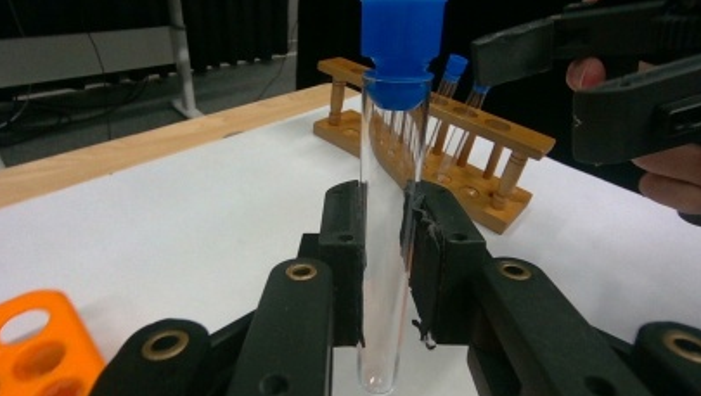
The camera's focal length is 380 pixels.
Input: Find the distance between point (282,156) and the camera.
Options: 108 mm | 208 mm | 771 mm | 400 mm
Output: 400 mm
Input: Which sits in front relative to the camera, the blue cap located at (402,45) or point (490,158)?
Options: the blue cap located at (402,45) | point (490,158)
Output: the blue cap located at (402,45)
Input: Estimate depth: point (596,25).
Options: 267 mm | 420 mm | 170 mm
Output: 170 mm
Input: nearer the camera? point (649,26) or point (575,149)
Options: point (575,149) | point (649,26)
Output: point (575,149)
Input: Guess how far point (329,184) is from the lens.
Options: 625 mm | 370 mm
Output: 370 mm
